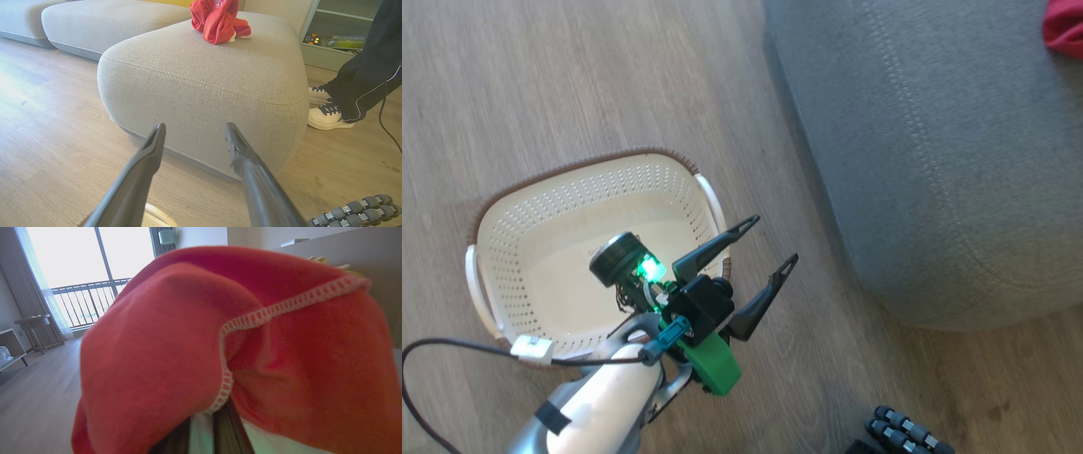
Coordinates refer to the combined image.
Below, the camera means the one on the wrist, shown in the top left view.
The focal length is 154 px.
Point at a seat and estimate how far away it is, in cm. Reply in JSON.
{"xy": [204, 72], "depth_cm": 31.6}
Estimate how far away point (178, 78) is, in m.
0.324
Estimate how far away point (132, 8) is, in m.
0.849
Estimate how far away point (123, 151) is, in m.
0.559
